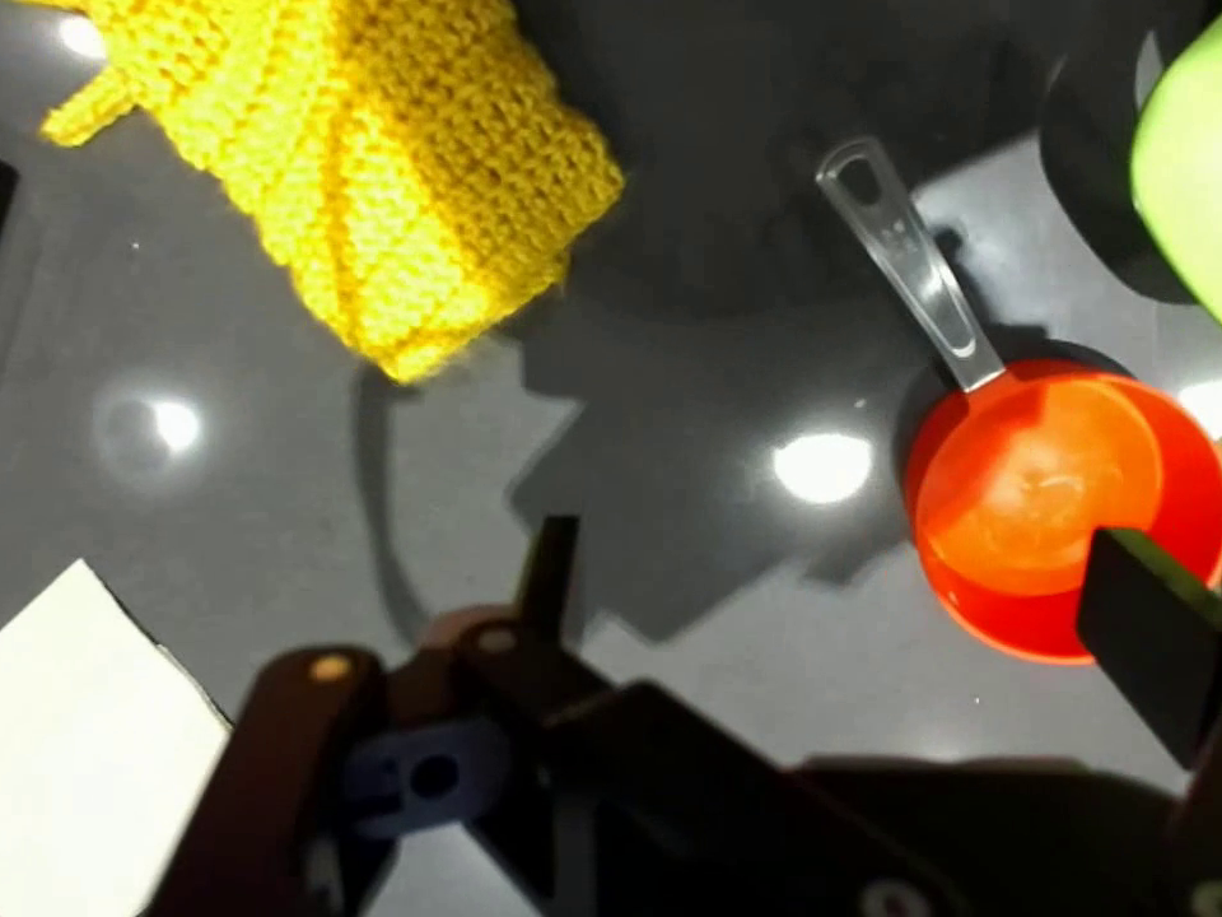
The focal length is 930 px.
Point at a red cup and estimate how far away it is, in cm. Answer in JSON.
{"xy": [1039, 490], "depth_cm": 31.1}
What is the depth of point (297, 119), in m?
0.297
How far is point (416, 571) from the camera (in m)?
0.362
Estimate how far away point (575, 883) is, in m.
0.098
